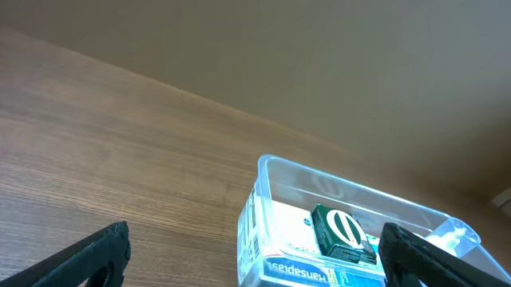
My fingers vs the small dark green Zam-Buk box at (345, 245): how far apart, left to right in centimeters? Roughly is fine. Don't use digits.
Ten centimetres right
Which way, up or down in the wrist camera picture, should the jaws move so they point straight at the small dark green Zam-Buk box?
Down
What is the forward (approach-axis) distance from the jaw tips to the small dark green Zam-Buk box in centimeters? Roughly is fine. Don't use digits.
Fourteen centimetres
